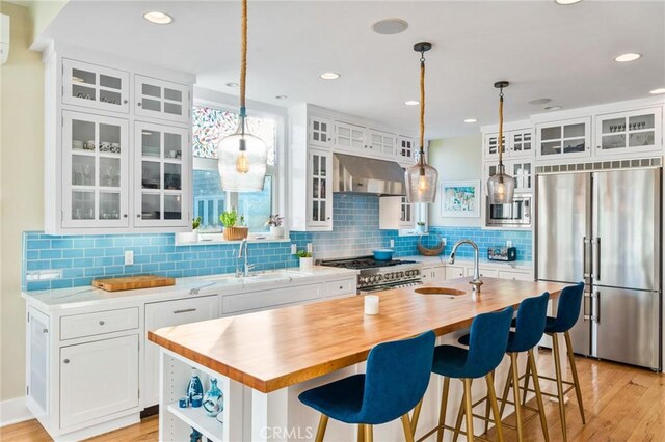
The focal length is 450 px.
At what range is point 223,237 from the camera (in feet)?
14.1

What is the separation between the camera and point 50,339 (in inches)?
110

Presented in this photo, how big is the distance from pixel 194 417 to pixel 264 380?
2.45 feet

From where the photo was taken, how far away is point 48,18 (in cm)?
285

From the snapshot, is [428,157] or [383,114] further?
[428,157]

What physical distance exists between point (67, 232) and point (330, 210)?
2.63 m

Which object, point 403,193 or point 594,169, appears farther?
point 403,193

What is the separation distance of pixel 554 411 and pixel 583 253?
74.2 inches

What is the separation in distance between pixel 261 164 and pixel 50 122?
206 centimetres

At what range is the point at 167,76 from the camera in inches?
140

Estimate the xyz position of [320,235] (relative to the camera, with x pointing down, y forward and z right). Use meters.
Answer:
(0.16, 5.26, -0.14)

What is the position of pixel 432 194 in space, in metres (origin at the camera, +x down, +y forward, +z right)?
(-0.17, 2.96, 0.66)

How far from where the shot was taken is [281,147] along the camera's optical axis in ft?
16.0

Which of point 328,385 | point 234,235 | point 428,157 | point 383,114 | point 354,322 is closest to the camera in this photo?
point 328,385

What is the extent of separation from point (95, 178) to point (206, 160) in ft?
3.81

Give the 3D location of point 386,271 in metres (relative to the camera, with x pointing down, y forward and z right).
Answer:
(0.57, 5.04, 0.60)

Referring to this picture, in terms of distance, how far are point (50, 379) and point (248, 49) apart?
2.50 m

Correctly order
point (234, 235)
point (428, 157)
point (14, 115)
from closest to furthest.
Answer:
1. point (14, 115)
2. point (234, 235)
3. point (428, 157)

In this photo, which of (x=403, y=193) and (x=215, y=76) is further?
(x=403, y=193)

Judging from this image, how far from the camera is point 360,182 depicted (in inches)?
200

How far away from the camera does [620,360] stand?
446 cm

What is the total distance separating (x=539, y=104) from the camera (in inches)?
180

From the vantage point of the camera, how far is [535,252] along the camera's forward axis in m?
5.05
